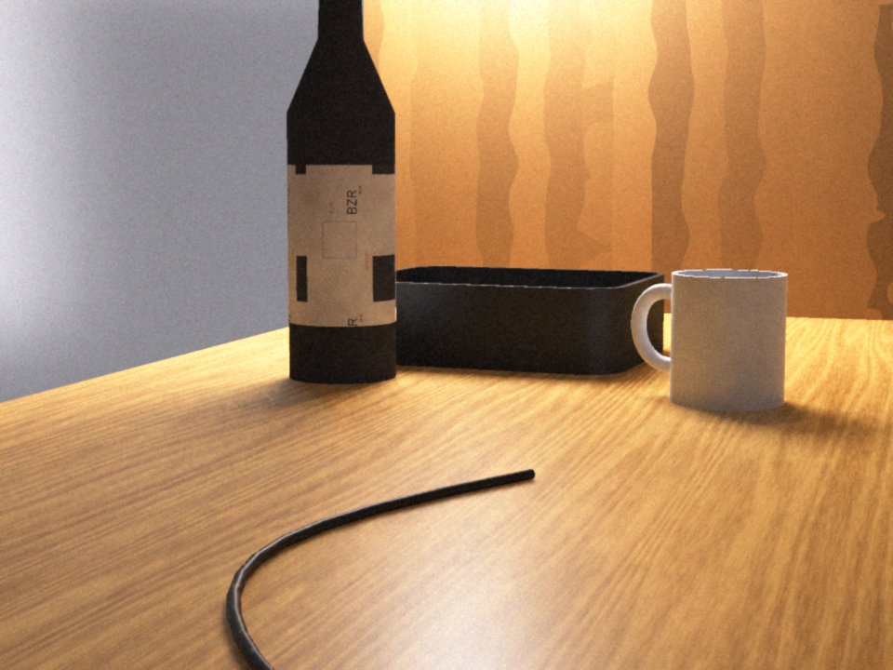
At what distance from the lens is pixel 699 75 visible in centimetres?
149.7

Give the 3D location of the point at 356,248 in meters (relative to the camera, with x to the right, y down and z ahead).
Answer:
(-0.061, -0.059, 1.045)

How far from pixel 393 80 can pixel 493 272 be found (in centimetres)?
37.2

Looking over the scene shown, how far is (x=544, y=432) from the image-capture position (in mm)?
871

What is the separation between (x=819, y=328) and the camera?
1396 millimetres

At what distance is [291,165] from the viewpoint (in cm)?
105.5

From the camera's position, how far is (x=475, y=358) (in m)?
1.126

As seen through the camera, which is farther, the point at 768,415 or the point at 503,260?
the point at 503,260

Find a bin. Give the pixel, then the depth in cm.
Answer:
(523, 318), 111.0 cm

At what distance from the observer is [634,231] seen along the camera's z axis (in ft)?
5.031

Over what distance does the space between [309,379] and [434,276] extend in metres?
0.282

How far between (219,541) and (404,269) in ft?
2.206

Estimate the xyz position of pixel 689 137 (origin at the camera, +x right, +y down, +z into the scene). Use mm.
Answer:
(240, -195, 1507)

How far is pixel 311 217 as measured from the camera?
1.045 meters

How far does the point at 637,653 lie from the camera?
19.02 inches

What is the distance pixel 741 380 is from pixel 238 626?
20.39 inches

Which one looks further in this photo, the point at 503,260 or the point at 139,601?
the point at 503,260
